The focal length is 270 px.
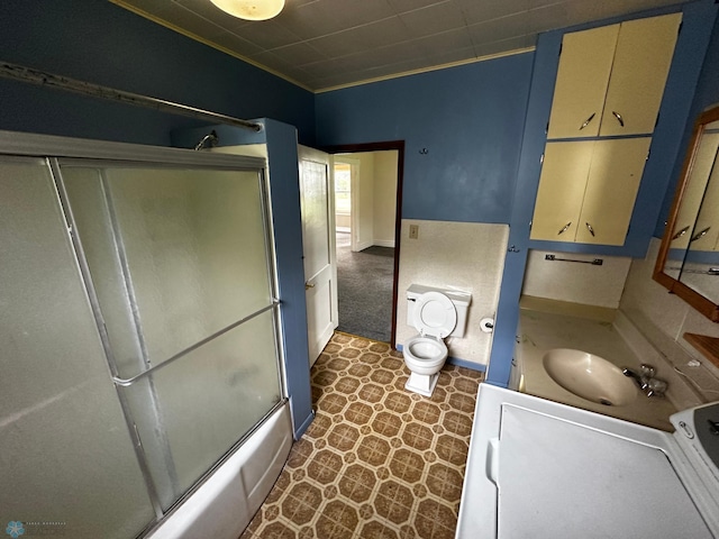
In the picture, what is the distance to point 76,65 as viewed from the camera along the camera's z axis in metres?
1.16

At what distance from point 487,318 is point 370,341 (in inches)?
47.4

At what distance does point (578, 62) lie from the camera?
149cm

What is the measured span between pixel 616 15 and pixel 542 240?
117 centimetres

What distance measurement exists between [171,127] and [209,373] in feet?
4.40

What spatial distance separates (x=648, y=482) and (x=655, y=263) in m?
1.11

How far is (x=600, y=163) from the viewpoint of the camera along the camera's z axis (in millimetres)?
1535

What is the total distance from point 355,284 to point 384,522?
10.9 ft

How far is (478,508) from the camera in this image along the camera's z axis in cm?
66

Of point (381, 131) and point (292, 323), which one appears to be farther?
point (381, 131)

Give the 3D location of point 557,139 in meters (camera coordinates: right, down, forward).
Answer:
(1.16, -0.76, 1.60)

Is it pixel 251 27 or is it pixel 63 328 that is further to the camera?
pixel 251 27

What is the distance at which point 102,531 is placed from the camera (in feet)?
3.00

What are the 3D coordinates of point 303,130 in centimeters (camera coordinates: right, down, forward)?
(-49, -122, 241)

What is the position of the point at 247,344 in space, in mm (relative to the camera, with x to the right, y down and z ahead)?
(-591, 395, 1444)

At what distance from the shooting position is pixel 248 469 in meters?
1.34

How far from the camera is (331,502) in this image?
4.78 ft

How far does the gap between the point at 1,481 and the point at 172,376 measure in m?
0.44

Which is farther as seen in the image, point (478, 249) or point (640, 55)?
point (478, 249)

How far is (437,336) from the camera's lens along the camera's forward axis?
235 centimetres

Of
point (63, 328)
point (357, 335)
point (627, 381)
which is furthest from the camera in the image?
point (357, 335)

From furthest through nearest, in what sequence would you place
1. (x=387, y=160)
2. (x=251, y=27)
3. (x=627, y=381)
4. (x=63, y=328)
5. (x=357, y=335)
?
(x=387, y=160)
(x=357, y=335)
(x=251, y=27)
(x=627, y=381)
(x=63, y=328)

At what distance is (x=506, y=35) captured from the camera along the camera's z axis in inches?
62.6
